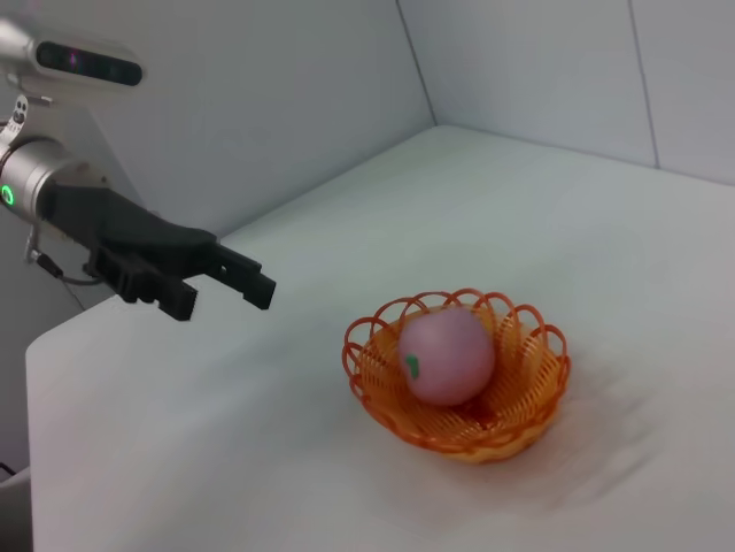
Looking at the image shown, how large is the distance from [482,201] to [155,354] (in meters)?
0.394

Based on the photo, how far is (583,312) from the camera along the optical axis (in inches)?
22.21

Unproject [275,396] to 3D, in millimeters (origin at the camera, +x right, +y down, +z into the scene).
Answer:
(-89, 105, 616)

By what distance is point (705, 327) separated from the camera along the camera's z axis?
0.507 metres

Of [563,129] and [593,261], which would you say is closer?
[593,261]

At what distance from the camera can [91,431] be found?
67.2 cm

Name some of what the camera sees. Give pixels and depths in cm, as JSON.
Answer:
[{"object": "basket", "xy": [540, 381], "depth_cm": 49.4}]

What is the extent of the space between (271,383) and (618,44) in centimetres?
45.2

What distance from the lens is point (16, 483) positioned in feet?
3.660

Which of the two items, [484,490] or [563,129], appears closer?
[484,490]

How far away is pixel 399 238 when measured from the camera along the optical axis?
0.772m

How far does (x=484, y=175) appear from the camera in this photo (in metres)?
0.831

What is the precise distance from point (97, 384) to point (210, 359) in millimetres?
137

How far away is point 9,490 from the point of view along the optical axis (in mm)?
1100

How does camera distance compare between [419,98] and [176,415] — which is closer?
[176,415]

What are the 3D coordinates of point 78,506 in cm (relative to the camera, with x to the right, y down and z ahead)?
(-24.9, 19.2, 58.9)

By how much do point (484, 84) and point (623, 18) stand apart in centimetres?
25.2

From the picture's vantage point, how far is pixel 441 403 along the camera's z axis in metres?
0.500
